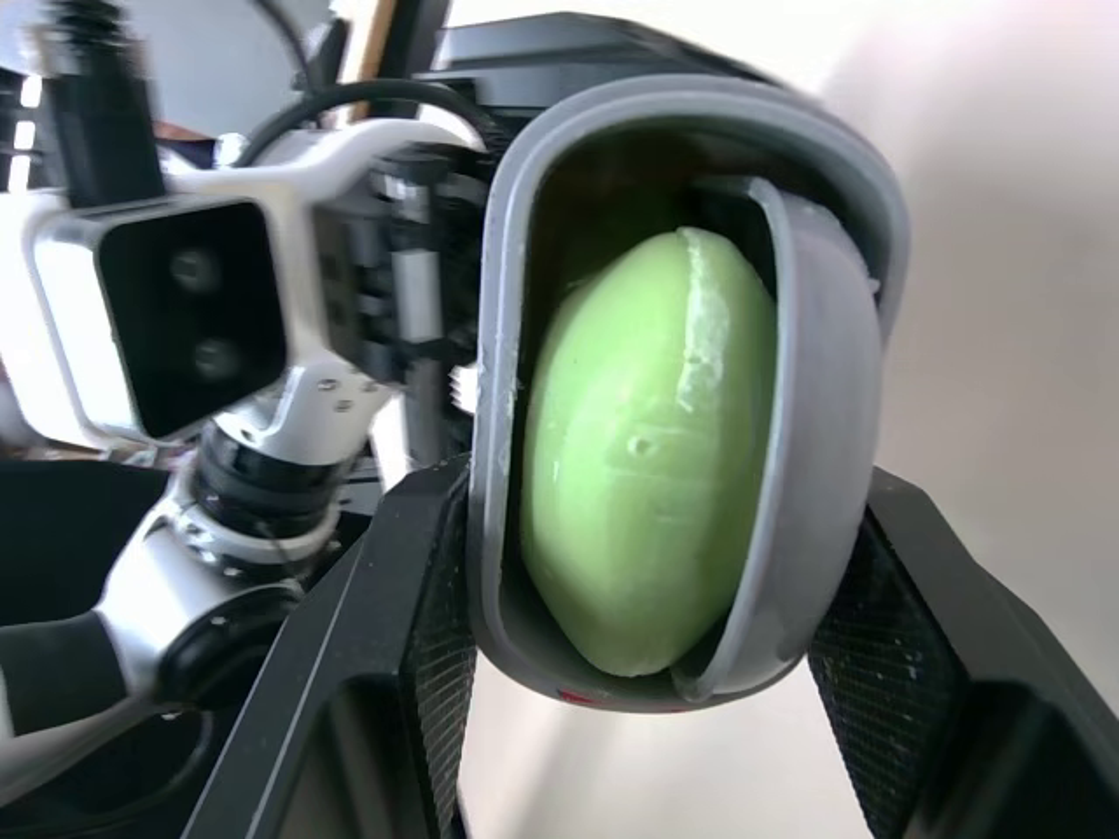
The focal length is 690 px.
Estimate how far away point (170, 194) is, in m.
0.137
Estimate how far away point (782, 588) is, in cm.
6.2
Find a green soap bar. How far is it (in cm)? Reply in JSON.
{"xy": [647, 432], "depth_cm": 5.8}
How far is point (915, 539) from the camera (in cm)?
6.5
